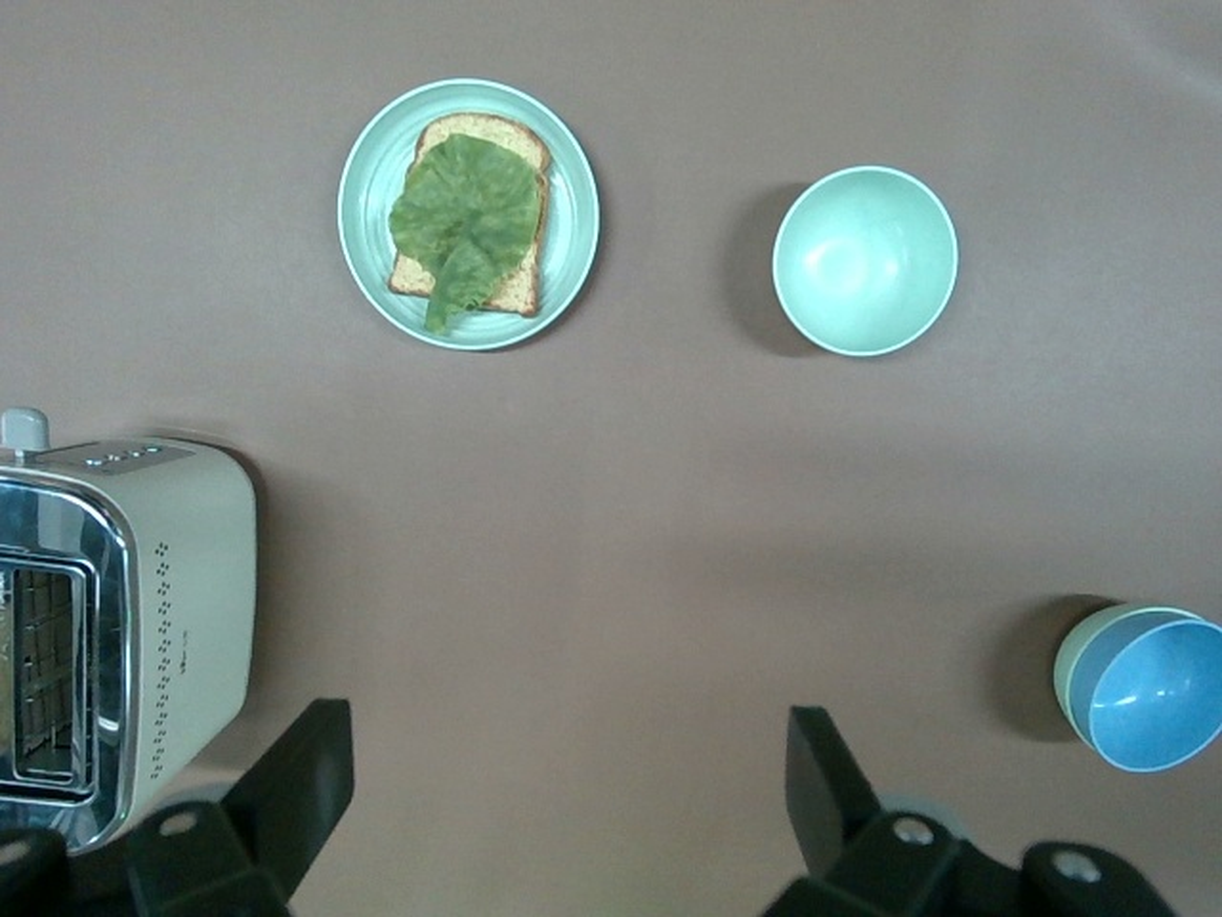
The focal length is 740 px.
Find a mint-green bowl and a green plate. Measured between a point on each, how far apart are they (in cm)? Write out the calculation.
Mint-green bowl: pixel (867, 249), depth ≈ 57.7 cm
Green plate: pixel (371, 186), depth ≈ 56.9 cm
Difference in the image plane ≈ 38.9 cm
Depth difference = 57.7 − 56.9 = 0.8 cm
Total distance = √(difference in the image plane² + depth difference²) = √(38.9² + 0.8²) = 38.9 cm
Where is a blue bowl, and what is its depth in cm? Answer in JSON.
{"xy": [1138, 667], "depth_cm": 62.5}
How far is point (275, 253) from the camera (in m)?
0.59
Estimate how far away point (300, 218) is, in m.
0.59
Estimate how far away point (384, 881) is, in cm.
67.6
